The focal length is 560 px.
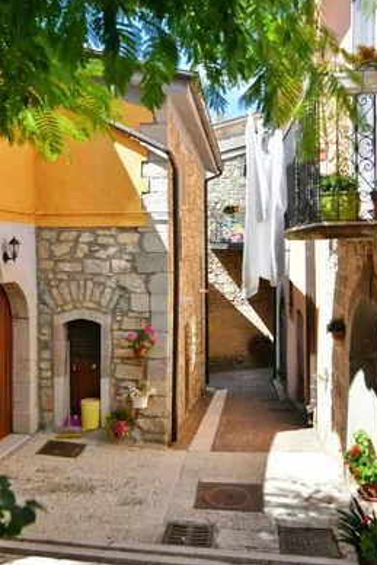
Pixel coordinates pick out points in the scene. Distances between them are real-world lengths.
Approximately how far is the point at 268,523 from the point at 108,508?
173 centimetres

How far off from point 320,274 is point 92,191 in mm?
3903

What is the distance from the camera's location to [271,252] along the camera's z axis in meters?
13.3

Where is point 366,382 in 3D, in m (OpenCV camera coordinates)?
(2.10, 1.17, 6.72)

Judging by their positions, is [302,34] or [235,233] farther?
[235,233]

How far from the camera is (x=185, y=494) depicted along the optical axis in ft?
22.2

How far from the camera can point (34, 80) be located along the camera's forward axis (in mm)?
3143

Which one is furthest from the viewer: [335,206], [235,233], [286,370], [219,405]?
[235,233]

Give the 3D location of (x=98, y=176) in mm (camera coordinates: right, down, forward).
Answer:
(-1351, -1586, 8403)

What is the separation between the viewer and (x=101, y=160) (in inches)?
331

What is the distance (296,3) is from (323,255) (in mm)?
6807

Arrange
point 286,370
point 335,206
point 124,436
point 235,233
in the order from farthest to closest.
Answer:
point 235,233
point 286,370
point 124,436
point 335,206

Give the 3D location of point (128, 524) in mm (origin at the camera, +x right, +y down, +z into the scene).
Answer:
(-605, 2457, 5893)

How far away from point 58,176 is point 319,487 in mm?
5688

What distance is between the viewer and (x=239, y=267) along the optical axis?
58.5ft

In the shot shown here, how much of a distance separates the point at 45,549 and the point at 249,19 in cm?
403

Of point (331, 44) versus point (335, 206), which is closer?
point (331, 44)

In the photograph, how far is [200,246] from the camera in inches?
513

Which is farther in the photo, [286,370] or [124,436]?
[286,370]

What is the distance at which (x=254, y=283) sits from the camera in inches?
515

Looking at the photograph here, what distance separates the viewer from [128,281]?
27.2 ft

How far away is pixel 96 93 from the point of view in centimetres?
389

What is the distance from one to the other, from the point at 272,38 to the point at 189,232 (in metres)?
8.38
